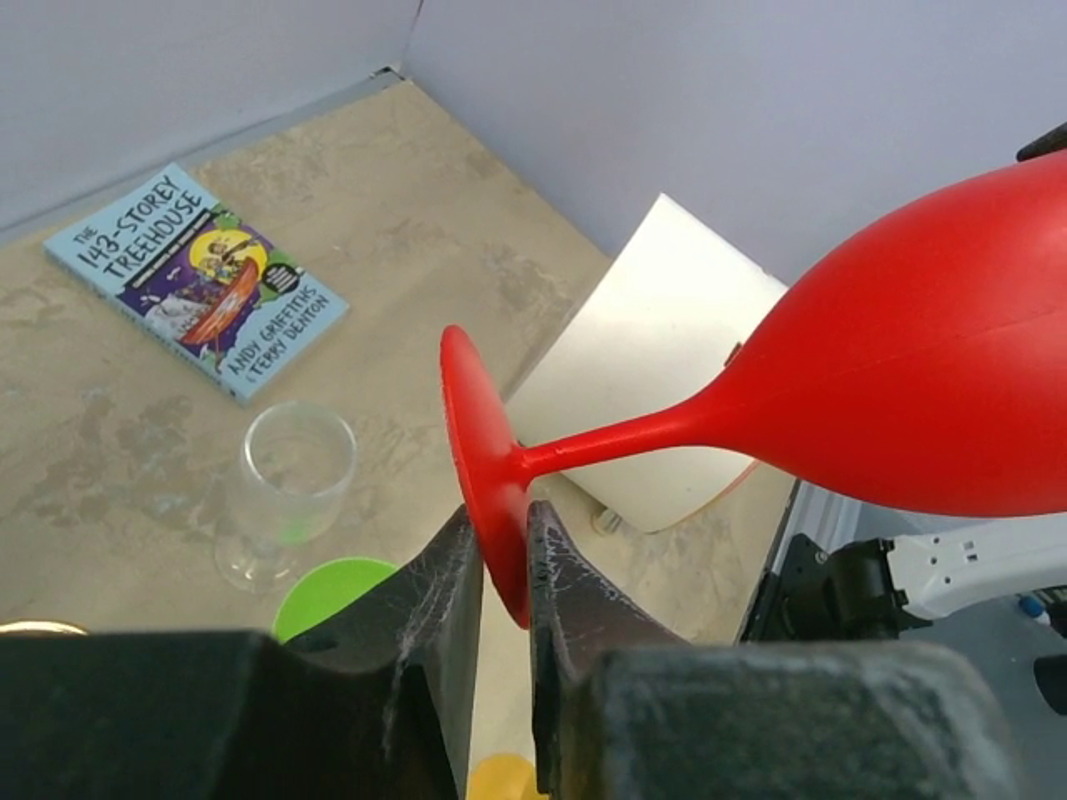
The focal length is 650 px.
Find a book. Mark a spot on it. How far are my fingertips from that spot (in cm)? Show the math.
Where the fingertips would meet: at (505, 515), depth ~ 14.8 cm
Book: at (164, 254), depth ~ 53.7 cm
Forward = object depth - fingertip depth = 53.7 - 14.8 = 38.9 cm
Right of the fingertips ~ -30.7 cm
Down from the fingertips ~ -15.1 cm
Straight-line distance = sqrt(forward**2 + right**2 + down**2) = sqrt(38.9**2 + (-30.7)**2 + (-15.1)**2) = 51.8 cm
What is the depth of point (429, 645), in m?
0.08
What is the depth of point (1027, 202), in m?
0.12
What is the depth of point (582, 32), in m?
0.72
